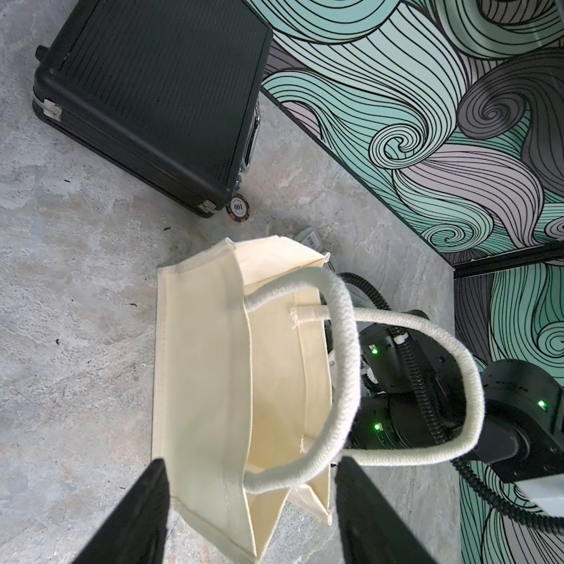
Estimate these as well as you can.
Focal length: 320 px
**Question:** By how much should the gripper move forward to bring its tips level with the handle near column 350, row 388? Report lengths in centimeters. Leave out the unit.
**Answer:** 4

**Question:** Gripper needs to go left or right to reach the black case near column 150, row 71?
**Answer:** left

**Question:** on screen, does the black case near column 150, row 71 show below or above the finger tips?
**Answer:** above

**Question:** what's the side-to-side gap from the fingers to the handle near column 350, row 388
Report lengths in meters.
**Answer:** 0.04 right

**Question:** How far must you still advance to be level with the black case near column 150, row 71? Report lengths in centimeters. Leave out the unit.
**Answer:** 34

